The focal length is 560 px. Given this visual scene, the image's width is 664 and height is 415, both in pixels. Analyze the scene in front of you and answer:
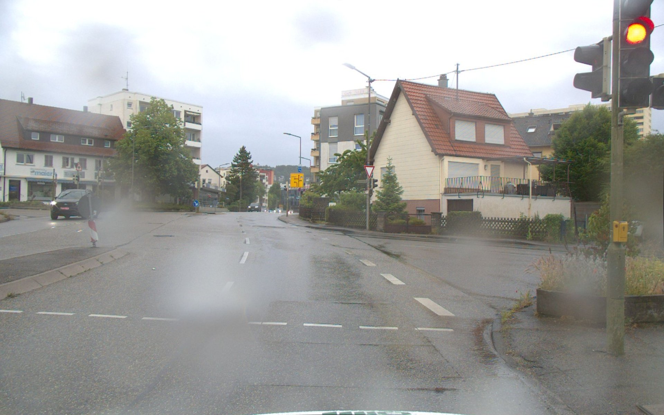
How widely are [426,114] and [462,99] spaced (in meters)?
4.38

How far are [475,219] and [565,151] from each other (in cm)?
1695

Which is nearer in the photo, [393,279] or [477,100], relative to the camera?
[393,279]

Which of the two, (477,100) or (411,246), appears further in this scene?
(477,100)

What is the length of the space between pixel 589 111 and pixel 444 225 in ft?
63.1

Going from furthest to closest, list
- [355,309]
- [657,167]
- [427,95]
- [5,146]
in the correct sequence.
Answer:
[5,146] → [427,95] → [657,167] → [355,309]

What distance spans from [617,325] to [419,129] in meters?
28.7

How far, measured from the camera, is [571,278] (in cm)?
747

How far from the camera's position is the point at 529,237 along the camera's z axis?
84.2 ft

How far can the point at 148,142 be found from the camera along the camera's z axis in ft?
226

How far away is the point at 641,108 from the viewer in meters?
5.33

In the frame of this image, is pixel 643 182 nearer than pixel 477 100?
Yes

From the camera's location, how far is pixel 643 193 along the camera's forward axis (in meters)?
29.2

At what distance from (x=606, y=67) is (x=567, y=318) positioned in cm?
299

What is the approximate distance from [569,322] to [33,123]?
7826cm

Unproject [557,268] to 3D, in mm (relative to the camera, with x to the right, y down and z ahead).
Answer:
(3021, 840, 7677)

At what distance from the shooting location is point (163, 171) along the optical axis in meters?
71.5

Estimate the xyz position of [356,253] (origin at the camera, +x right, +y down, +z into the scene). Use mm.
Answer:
(564, 1423, 16840)

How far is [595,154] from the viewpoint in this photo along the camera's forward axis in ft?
127

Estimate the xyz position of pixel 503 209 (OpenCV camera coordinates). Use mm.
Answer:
(9144, 261, 30779)

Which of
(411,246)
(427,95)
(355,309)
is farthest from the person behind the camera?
(427,95)

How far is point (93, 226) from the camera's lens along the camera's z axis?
1421 cm

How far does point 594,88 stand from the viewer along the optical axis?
5.91 meters
